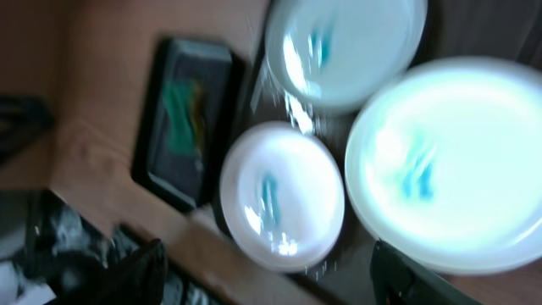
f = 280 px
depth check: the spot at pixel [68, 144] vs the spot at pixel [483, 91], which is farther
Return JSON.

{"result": "spot at pixel [68, 144]"}

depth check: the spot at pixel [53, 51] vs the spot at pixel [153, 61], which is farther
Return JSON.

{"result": "spot at pixel [53, 51]"}

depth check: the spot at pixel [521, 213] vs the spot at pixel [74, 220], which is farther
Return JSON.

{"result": "spot at pixel [74, 220]"}

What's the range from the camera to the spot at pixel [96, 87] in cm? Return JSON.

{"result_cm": 68.1}

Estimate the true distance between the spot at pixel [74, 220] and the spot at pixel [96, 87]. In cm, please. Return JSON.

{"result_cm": 37.0}

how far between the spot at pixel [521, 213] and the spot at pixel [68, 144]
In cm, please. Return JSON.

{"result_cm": 94.1}

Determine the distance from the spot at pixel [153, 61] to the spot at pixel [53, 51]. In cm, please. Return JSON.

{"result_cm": 47.7}

